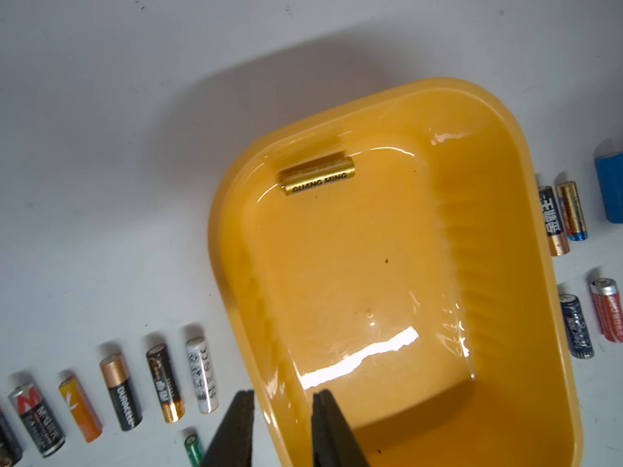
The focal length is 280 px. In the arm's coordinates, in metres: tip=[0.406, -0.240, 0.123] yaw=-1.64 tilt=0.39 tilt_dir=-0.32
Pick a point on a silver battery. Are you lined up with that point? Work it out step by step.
Silver battery: pixel (199, 358)
Spot straight below the gripper: (271, 305)
Gap right in the picture ≈ -0.049 m
Gap up in the picture ≈ -0.030 m
Picture right, in the arm's axes = (cos(yaw), sin(yaw)) = (cos(-1.64), sin(-1.64)) = (-0.069, -0.998)
Picture up, in the arm's axes = (-sin(yaw), cos(yaw)) = (0.998, -0.069)
Move = gap right × picture right + gap up × picture up = -0.049 × (-0.069, -0.998) + (-0.030) × (0.998, -0.069) = (-0.027, 0.051) m
Target = tip + move = (0.406, -0.240) + (-0.027, 0.051) = (0.379, -0.189) m
Length of the move = √((-0.027)² + 0.051²) = 0.058 m
Lined up (within 0.02 m)? 0.058 ≥ 0.02, so no
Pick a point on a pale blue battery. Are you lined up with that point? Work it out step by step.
Pale blue battery: pixel (611, 164)
Spot straight below the gripper: (271, 305)
Gap right in the picture ≈ 0.249 m
Gap up in the picture ≈ 0.094 m
Picture right, in the arm's axes = (cos(yaw), sin(yaw)) = (cos(-1.64), sin(-1.64)) = (-0.069, -0.998)
Picture up, in the arm's axes = (-sin(yaw), cos(yaw)) = (0.998, -0.069)
Move = gap right × picture right + gap up × picture up = 0.249 × (-0.069, -0.998) + 0.094 × (0.998, -0.069) = (0.077, -0.255) m
Target = tip + move = (0.406, -0.240) + (0.077, -0.255) = (0.483, -0.495) m
Length of the move = √(0.077² + (-0.255)²) = 0.266 m
Lined up (within 0.02 m)? 0.266 ≥ 0.02, so no
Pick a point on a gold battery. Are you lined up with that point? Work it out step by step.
Gold battery: pixel (307, 178)
Spot straight below the gripper: (271, 305)
Gap right in the picture ≈ 0.022 m
Gap up in the picture ≈ 0.082 m
Picture right, in the arm's axes = (cos(yaw), sin(yaw)) = (cos(-1.64), sin(-1.64)) = (-0.069, -0.998)
Picture up, in the arm's axes = (-sin(yaw), cos(yaw)) = (0.998, -0.069)
Move = gap right × picture right + gap up × picture up = 0.022 × (-0.069, -0.998) + 0.082 × (0.998, -0.069) = (0.080, -0.028) m
Target = tip + move = (0.406, -0.240) + (0.080, -0.028) = (0.486, -0.268) m
Length of the move = √(0.080² + (-0.028)²) = 0.085 m
Lined up (within 0.02 m)? 0.085 ≥ 0.02, so no
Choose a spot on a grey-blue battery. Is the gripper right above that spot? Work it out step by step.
Grey-blue battery: pixel (580, 346)
Spot straight below the gripper: (271, 305)
Gap right in the picture ≈ 0.241 m
Gap up in the picture ≈ -0.035 m
Picture right, in the arm's axes = (cos(yaw), sin(yaw)) = (cos(-1.64), sin(-1.64)) = (-0.069, -0.998)
Picture up, in the arm's axes = (-sin(yaw), cos(yaw)) = (0.998, -0.069)
Move = gap right × picture right + gap up × picture up = 0.241 × (-0.069, -0.998) + (-0.035) × (0.998, -0.069) = (-0.052, -0.238) m
Target = tip + move = (0.406, -0.240) + (-0.052, -0.238) = (0.354, -0.478) m
Length of the move = √((-0.052)² + (-0.238)²) = 0.244 m
Lined up (within 0.02 m)? 0.244 ≥ 0.02, so no
